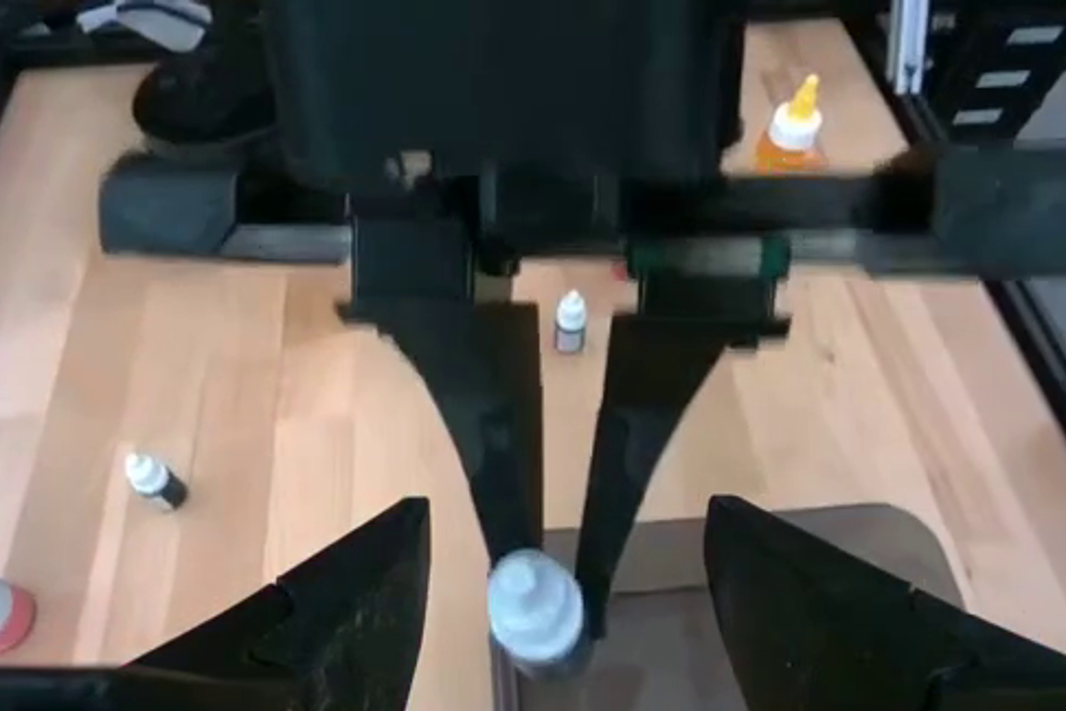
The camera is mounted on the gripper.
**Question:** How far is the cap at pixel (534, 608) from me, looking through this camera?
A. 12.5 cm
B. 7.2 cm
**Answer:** A.

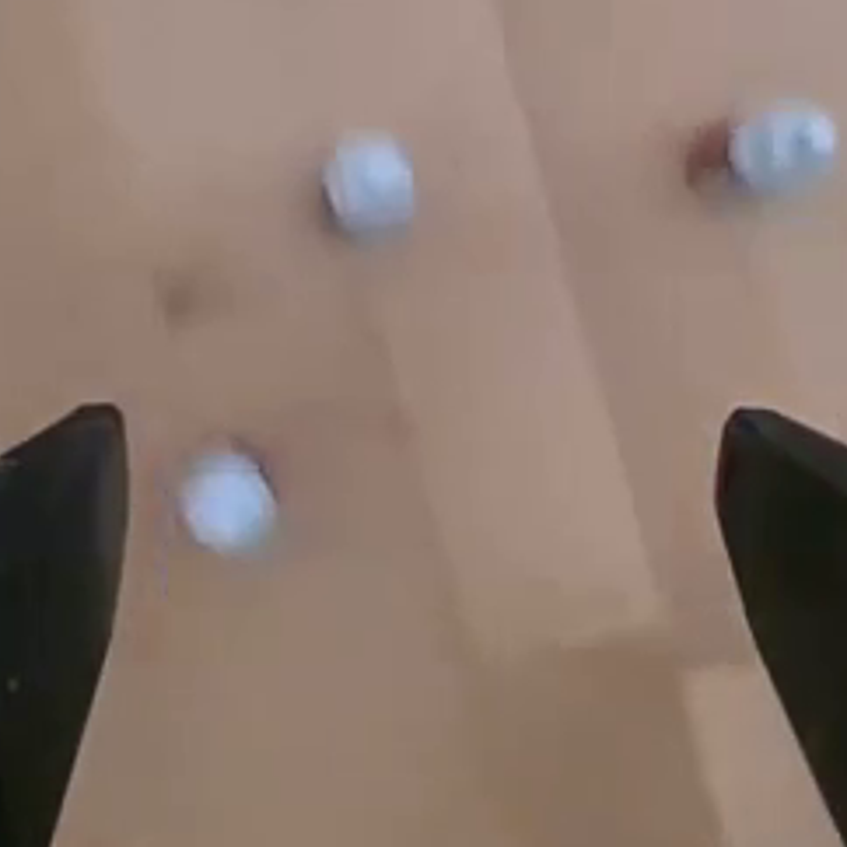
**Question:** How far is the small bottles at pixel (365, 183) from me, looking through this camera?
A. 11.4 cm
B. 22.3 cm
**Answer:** B.

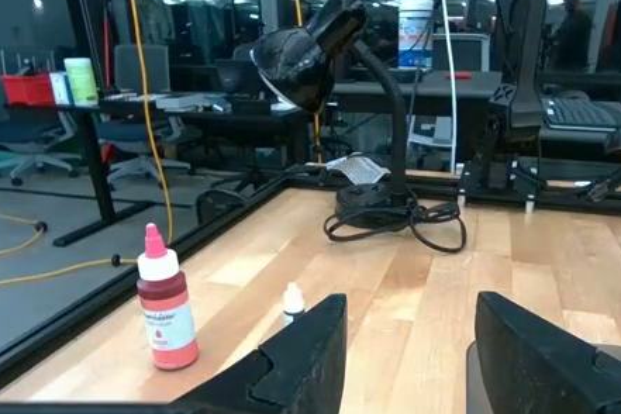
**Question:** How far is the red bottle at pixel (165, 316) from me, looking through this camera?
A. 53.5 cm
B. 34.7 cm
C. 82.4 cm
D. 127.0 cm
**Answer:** B.

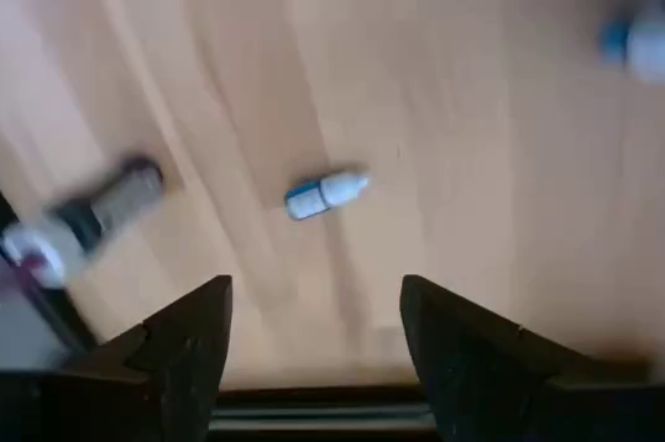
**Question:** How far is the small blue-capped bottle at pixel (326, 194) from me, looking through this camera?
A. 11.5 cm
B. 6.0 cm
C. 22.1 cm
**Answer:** C.

